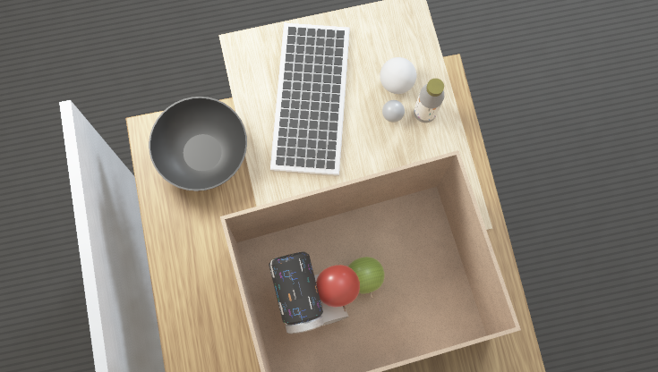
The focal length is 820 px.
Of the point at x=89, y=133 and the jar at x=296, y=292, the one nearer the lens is the jar at x=296, y=292.
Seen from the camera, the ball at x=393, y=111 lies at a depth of 1.54 m.
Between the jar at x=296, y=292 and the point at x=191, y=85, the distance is 1.29 m.
